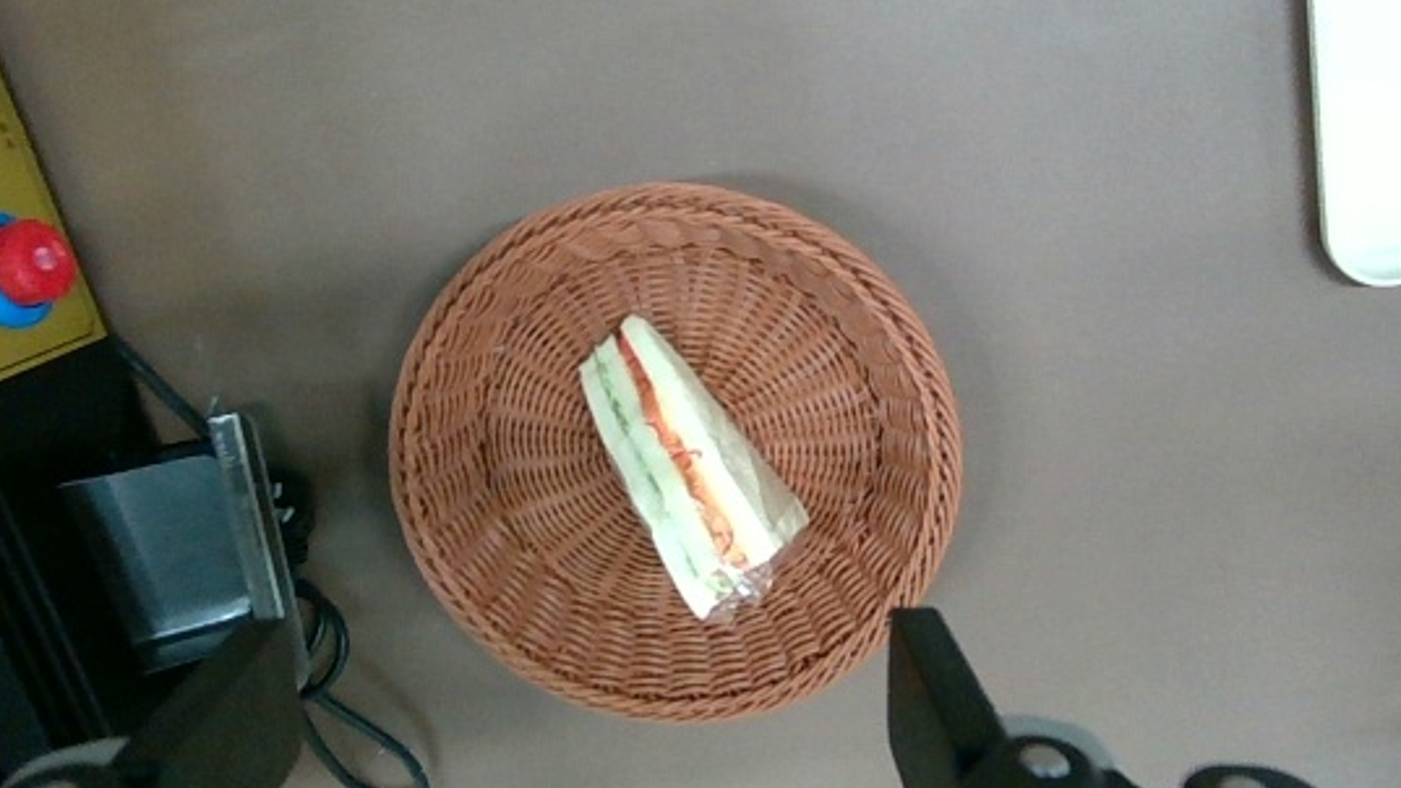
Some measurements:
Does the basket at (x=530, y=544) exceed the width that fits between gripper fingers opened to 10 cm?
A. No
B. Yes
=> B
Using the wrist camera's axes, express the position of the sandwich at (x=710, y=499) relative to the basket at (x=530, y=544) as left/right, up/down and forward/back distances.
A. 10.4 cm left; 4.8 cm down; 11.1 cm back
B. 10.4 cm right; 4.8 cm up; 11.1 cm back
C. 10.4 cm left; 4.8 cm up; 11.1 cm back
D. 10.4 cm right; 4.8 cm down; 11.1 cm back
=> B
